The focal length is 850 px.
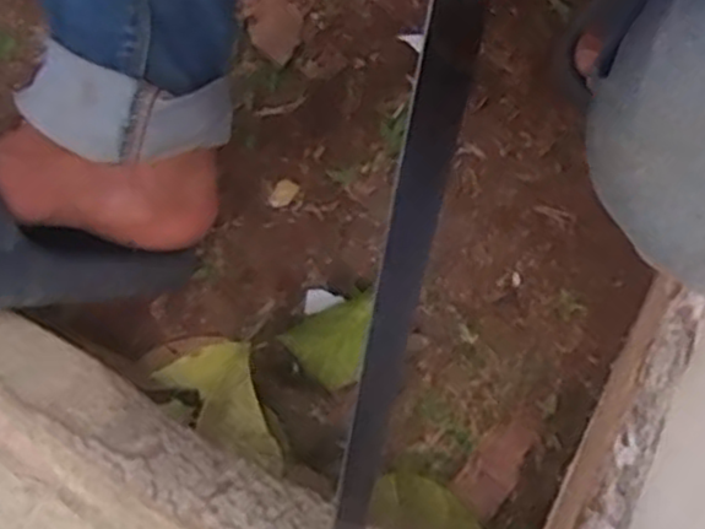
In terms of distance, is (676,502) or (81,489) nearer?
(81,489)

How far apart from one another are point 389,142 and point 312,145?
0.181 feet

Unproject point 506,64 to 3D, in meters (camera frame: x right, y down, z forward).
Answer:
(0.117, -0.152, 0.625)

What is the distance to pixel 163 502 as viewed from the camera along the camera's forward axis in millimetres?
396

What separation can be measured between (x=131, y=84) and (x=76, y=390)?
15.8 centimetres

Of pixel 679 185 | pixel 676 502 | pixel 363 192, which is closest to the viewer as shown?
pixel 679 185

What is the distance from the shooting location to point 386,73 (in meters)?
0.621

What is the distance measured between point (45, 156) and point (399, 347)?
0.796 ft

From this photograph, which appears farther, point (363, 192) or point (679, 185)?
point (363, 192)

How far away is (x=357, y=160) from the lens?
23.31 inches

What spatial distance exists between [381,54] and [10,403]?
35.6 cm

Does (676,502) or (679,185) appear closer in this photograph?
(679,185)

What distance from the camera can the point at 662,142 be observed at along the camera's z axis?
23.7 cm

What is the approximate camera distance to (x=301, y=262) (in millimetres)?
567

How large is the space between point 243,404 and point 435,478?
4.71 inches

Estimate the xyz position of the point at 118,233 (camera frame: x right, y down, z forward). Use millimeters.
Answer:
(-139, -20, 506)

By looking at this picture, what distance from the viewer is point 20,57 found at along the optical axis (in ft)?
2.034

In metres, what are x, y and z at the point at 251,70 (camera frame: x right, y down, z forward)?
(-0.074, -0.143, 0.608)

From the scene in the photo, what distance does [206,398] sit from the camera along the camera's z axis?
1.714ft

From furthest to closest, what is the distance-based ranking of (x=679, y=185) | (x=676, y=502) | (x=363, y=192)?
(x=363, y=192) → (x=676, y=502) → (x=679, y=185)

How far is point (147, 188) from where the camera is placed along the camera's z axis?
490 mm

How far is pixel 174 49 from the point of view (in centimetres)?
44.1

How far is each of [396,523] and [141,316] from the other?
0.198 metres
